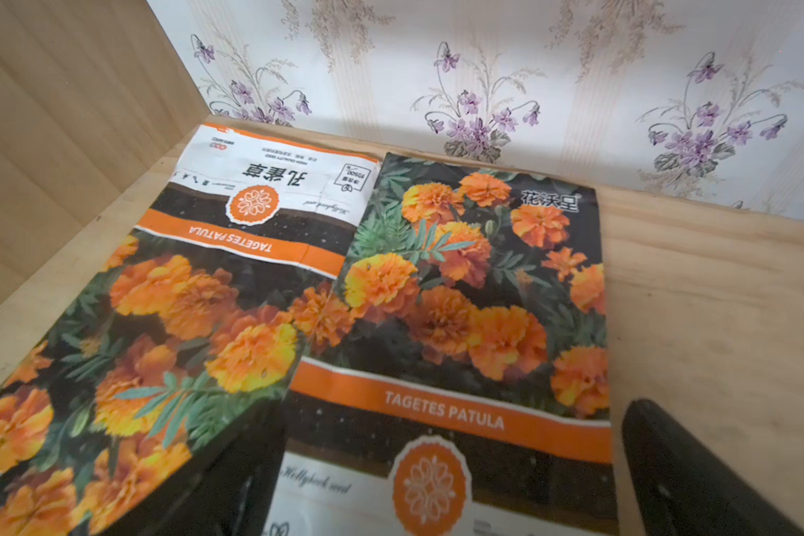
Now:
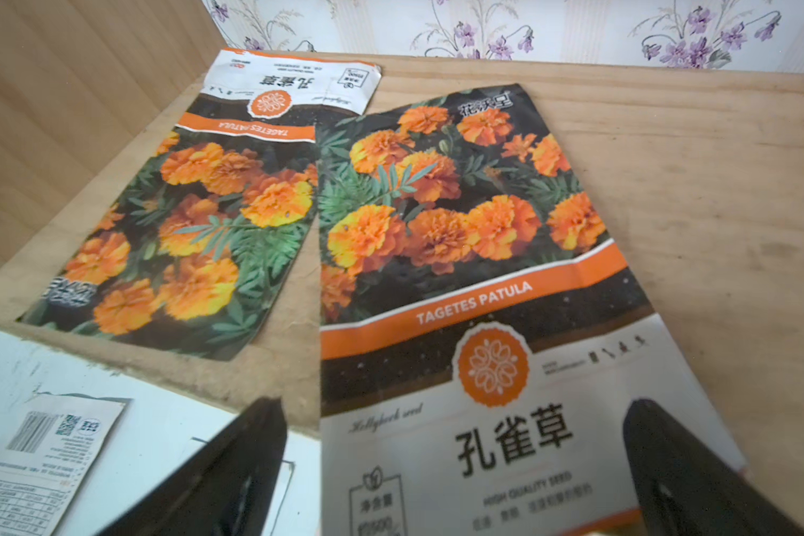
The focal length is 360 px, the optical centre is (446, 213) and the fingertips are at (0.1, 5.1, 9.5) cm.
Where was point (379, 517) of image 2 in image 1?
out of view
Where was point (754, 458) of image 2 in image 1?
out of view
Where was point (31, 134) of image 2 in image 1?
out of view
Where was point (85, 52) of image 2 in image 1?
[30, 136]
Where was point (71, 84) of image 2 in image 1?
[6, 175]
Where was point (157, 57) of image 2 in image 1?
[120, 127]
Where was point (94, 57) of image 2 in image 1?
[41, 141]
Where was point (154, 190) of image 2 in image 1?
[98, 322]
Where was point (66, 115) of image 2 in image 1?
out of view
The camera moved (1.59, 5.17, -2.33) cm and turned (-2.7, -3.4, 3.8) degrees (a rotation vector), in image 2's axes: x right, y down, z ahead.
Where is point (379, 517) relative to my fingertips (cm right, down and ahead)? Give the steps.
Match in image 1: out of view, so can't triangulate
Depth ~ 9.7 cm
Right of the camera ~ -1.8 cm
Down from the camera ~ 7.7 cm
Offset = (right, down, depth) - fingertips = (-1.8, 7.7, 9.7) - (0.1, 5.1, 9.5) = (-1.9, 2.6, 0.2) cm
Between the fingers? no
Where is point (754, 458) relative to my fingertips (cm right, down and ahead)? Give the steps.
Match in image 1: out of view, so can't triangulate
Depth ~ 9.6 cm
Right of the camera ~ 8.3 cm
Down from the camera ~ 6.1 cm
Offset = (right, down, depth) - fingertips = (8.3, 6.1, 9.6) - (0.1, 5.1, 9.5) = (8.2, 1.0, 0.1) cm
Between the fingers? no
